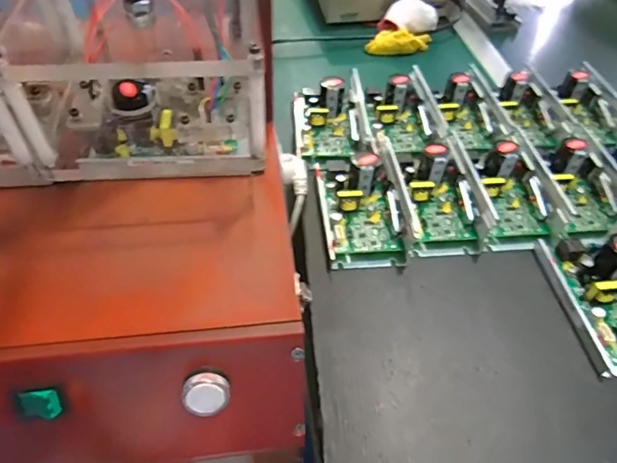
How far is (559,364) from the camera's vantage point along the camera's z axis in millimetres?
372

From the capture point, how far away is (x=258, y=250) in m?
0.329

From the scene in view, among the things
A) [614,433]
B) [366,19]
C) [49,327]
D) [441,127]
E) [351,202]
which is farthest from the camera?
[366,19]

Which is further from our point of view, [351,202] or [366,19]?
[366,19]

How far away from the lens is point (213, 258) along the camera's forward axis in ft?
1.060

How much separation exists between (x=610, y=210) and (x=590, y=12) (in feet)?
2.941

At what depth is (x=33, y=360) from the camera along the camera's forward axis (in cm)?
26.6

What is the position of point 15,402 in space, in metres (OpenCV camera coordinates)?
(-0.176, 0.102, 0.273)

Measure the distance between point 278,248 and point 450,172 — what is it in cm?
23.3

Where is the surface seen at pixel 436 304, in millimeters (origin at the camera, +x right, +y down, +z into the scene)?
(113, 65, 403)

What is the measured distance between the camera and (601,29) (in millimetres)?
1085

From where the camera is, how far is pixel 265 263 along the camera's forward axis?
0.322 m

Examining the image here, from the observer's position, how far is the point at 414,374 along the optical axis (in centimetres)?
36.5

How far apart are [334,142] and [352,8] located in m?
0.478

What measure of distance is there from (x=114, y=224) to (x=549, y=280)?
0.373 metres

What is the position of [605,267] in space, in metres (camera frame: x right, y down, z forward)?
(0.260, 0.031, 0.398)

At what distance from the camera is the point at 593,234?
44.5cm

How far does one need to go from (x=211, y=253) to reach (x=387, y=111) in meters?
0.308

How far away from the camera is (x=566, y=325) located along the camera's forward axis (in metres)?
0.389

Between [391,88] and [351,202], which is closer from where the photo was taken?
[351,202]

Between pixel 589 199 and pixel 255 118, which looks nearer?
pixel 255 118

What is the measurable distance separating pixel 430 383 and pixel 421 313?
6.1 centimetres

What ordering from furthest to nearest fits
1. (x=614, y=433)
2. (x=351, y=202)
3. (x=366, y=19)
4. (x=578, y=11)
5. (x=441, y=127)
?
(x=578, y=11) > (x=366, y=19) > (x=441, y=127) > (x=351, y=202) > (x=614, y=433)
